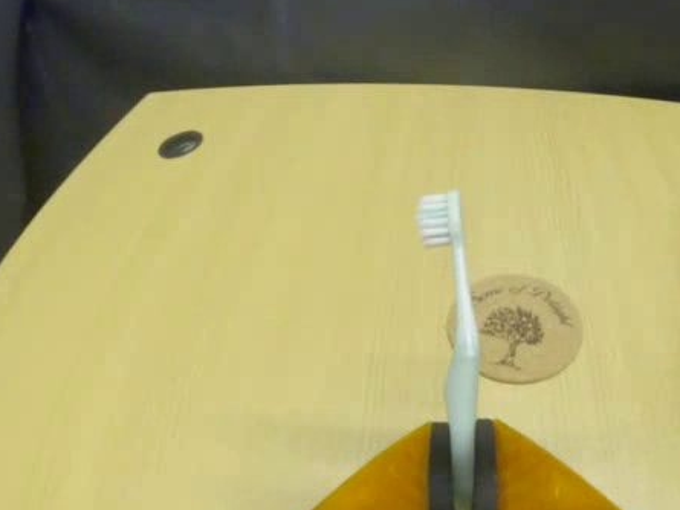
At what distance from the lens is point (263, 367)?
0.34m

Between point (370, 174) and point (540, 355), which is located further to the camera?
point (370, 174)

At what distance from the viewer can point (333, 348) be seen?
346 millimetres

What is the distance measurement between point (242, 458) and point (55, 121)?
3.491 ft

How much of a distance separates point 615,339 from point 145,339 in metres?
0.36

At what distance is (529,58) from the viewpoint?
25.74 inches

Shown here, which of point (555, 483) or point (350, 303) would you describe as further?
point (350, 303)

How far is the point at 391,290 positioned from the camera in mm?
377

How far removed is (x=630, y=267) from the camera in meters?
0.36

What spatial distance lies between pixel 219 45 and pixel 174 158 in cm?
35.0

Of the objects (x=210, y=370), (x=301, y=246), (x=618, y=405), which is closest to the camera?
(x=618, y=405)

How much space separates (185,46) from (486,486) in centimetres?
90.4

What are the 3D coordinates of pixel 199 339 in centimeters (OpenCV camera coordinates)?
(-11.2, 7.4, 36.7)

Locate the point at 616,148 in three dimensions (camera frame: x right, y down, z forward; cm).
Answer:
(31.0, -13.9, 48.0)

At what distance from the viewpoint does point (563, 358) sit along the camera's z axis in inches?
12.12

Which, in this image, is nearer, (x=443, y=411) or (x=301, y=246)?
(x=443, y=411)

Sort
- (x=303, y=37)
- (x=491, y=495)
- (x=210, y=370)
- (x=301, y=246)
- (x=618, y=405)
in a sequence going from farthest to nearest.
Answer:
(x=303, y=37), (x=301, y=246), (x=210, y=370), (x=618, y=405), (x=491, y=495)

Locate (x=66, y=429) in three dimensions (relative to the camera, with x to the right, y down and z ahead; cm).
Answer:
(-22.3, 15.2, 31.8)

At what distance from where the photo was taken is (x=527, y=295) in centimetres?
35.1

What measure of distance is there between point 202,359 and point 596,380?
0.932 feet

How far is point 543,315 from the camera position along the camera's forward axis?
0.34 metres

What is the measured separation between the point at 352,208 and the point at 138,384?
0.26m

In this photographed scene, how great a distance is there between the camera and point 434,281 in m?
0.38
